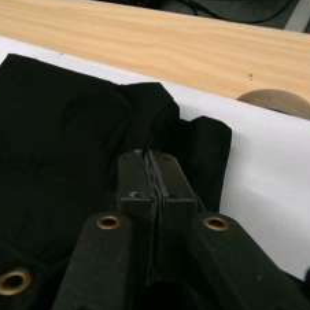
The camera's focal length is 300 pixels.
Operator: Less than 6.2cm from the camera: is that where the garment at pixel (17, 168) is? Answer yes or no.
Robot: no
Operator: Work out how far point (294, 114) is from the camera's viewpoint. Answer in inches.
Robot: around 7.5in
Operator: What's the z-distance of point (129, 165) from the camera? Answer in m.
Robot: around 0.097m
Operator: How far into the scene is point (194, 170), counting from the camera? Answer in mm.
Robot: around 121mm
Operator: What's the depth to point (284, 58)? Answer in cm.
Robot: around 21.4cm
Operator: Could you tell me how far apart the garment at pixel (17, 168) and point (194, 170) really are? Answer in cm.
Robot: around 9.5cm
